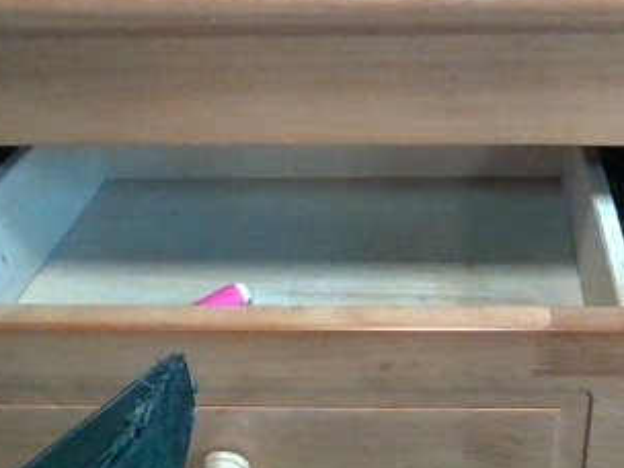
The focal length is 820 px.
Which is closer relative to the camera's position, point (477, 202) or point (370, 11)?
point (370, 11)

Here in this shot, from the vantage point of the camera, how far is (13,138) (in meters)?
0.441

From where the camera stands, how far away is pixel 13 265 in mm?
519

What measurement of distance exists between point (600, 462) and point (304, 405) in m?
0.123

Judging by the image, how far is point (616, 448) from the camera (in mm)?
320

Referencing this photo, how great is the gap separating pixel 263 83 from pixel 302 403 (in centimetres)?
15.4

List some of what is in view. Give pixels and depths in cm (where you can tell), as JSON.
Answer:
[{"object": "drawer", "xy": [239, 399], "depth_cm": 33.6}, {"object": "pink marker", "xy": [222, 294]}]

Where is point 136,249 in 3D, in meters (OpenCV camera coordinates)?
(-0.114, 0.010, 0.567)

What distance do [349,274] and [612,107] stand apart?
0.206 metres

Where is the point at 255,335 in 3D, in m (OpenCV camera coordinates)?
(-0.020, 0.038, 0.316)

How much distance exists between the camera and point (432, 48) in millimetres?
369

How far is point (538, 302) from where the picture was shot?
1.531 feet

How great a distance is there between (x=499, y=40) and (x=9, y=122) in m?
0.248

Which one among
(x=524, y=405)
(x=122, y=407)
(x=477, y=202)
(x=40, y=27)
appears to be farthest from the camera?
(x=477, y=202)

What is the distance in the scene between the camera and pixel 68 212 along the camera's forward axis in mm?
589

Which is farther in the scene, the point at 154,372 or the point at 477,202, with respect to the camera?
the point at 477,202

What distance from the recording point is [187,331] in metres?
0.321

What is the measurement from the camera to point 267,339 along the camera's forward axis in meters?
0.317
